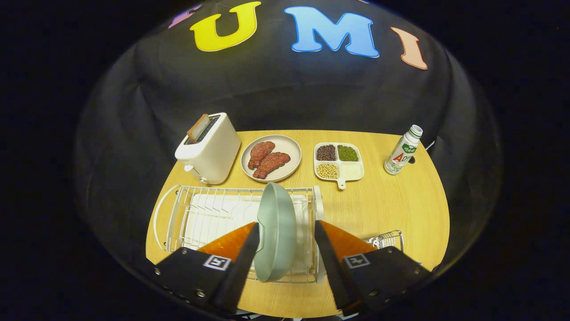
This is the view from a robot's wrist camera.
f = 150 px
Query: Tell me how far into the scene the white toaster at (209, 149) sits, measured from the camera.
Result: Approximately 343mm.
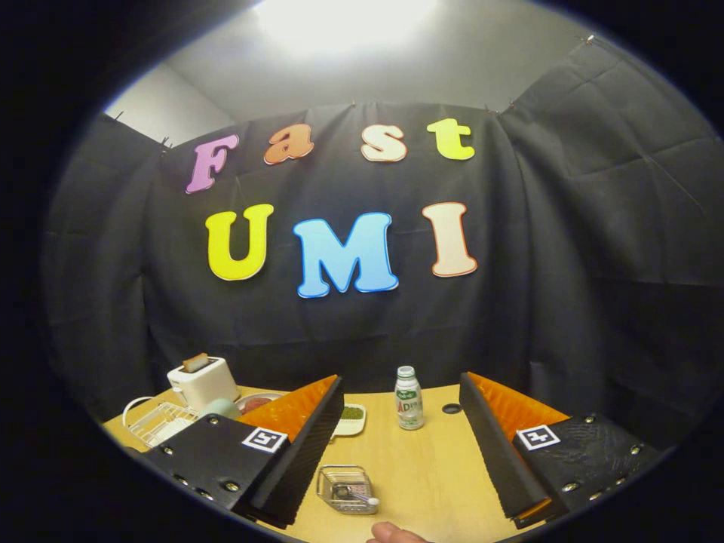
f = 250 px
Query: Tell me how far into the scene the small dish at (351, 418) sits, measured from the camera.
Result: Approximately 524mm.
